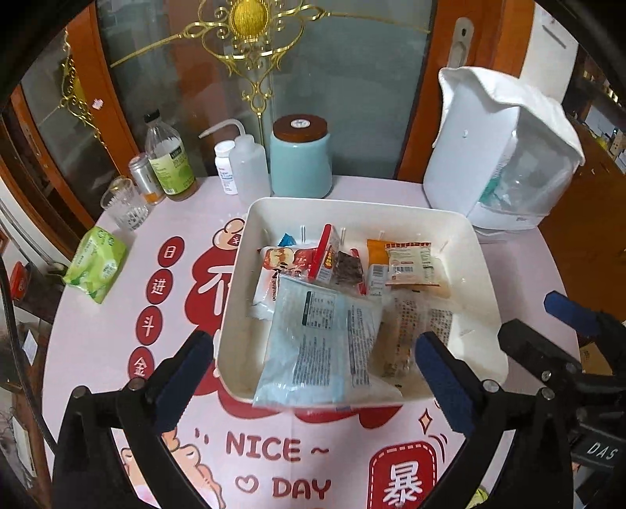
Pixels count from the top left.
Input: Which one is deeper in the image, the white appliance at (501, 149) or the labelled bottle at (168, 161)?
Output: labelled bottle
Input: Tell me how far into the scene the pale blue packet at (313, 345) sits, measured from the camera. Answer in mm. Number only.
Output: 211
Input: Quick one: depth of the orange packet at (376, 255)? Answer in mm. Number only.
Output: 343
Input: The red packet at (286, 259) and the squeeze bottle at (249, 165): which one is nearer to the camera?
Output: red packet
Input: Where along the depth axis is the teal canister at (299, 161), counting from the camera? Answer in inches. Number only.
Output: 13.6
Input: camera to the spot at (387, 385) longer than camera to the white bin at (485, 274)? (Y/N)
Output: N
